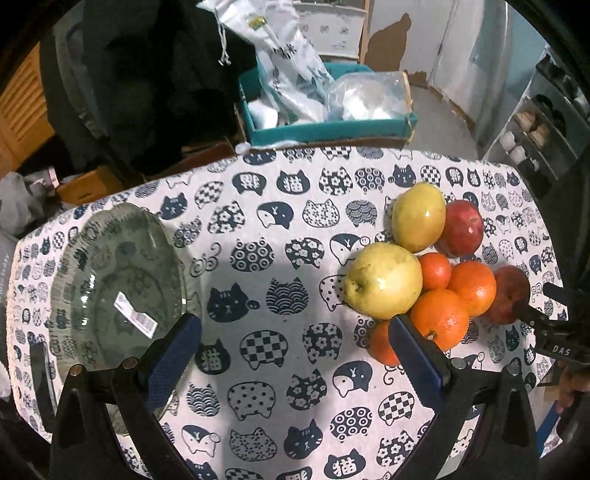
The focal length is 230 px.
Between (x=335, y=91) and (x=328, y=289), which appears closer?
(x=328, y=289)

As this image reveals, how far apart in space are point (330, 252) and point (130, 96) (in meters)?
0.447

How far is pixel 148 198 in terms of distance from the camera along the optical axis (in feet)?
0.804

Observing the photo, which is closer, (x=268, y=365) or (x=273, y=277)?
(x=268, y=365)

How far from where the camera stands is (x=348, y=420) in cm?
15.9

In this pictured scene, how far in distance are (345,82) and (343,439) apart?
53.6 cm

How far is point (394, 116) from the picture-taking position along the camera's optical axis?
373mm

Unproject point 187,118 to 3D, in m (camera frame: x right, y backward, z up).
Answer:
(-0.258, -0.444, 0.320)

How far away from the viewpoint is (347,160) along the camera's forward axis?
0.262 m

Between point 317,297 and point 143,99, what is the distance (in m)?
0.472

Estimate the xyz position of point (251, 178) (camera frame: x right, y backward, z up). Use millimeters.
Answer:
(-47, -246, 81)

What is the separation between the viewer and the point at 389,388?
175 millimetres

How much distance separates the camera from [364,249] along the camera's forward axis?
0.611 feet

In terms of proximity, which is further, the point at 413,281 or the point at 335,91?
the point at 335,91

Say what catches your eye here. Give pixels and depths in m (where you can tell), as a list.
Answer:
- green glass bowl (110, 280)
- teal box (325, 125): 0.341 m
- cat-print tablecloth (280, 258): 0.215 m

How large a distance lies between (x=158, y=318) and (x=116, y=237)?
134 millimetres

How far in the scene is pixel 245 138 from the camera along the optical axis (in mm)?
376

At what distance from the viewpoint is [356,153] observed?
10.40 inches
